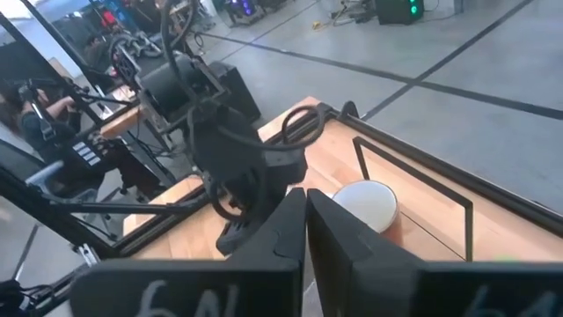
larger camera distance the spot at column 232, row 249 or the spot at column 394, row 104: the spot at column 394, row 104
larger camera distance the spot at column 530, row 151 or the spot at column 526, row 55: the spot at column 526, row 55
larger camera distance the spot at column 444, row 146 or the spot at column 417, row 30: the spot at column 417, row 30
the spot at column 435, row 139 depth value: 6.0 feet
